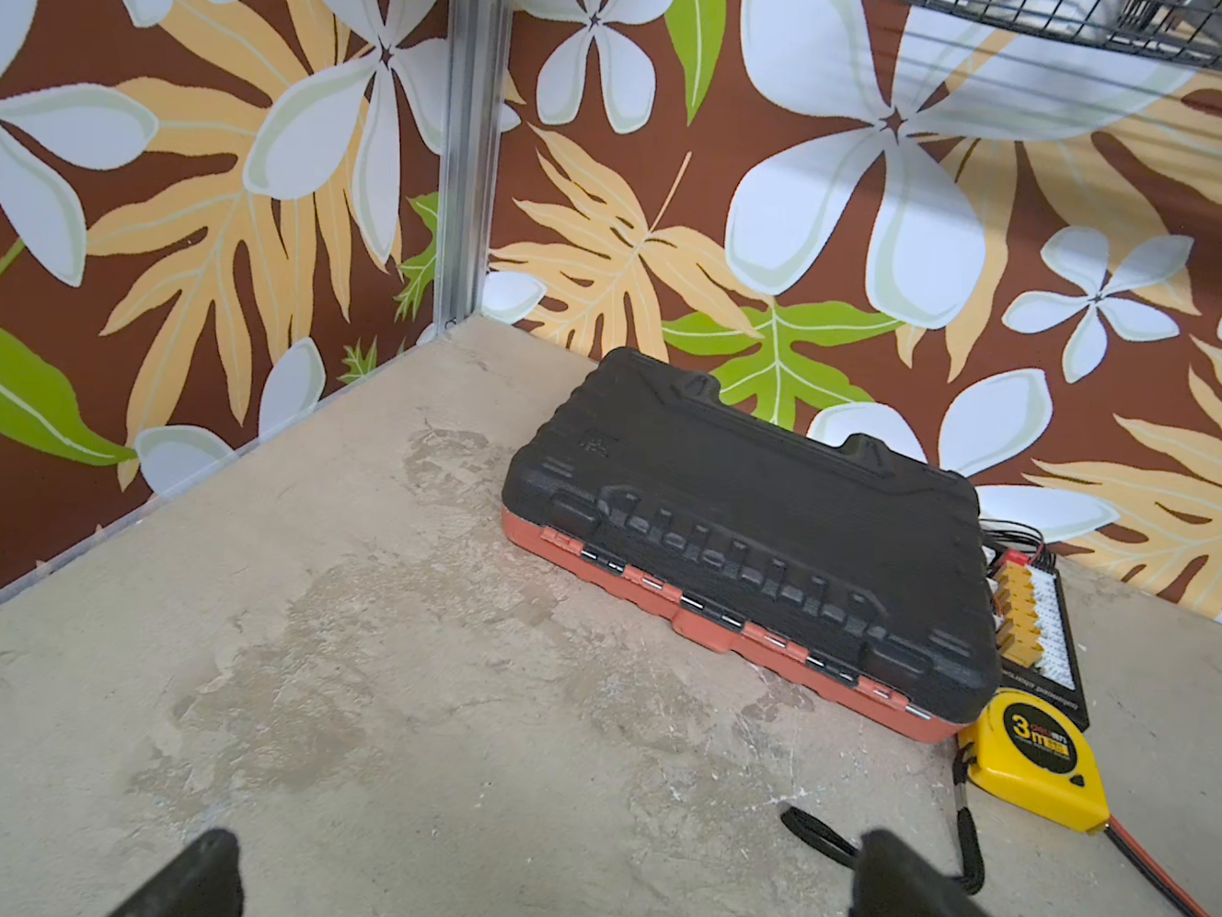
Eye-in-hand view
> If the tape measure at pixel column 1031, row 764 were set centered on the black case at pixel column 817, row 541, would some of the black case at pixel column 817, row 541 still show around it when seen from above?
Yes
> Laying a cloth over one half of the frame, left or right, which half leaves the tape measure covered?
Right
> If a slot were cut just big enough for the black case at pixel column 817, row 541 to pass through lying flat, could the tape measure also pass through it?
Yes
